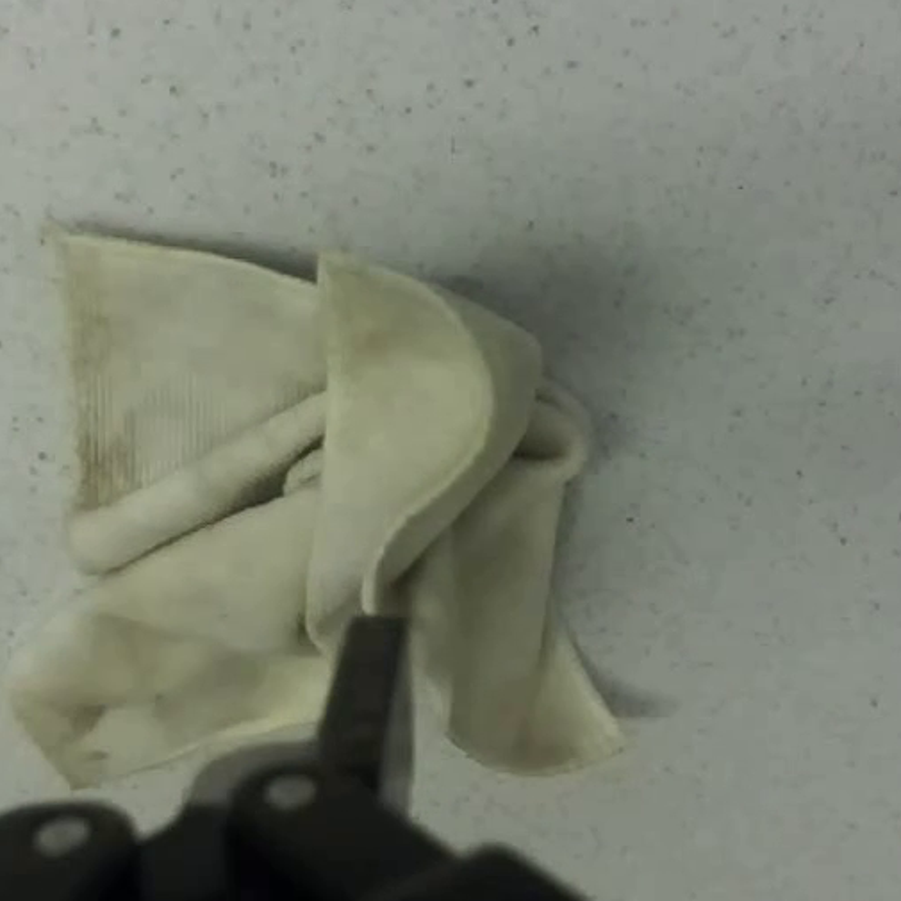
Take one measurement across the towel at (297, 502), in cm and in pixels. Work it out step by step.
Real span ≈ 14.5 cm
Endpoints: (73, 509), (562, 494)
Span in pixels = √((562 − 73)² + (509 − 494)²) = 489 px
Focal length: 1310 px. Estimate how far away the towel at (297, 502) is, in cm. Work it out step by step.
Distance from the camera = focal length × real span ÷ span in pixels = 1310 × 14.5 ÷ 489 = 38.8 cm
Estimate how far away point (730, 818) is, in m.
0.498
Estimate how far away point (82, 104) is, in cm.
32.5
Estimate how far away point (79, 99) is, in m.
0.324
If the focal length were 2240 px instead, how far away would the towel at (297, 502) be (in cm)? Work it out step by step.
Distance from the camera = focal length × real span ÷ span in pixels = 2240 × 14.5 ÷ 489 = 66.4 cm
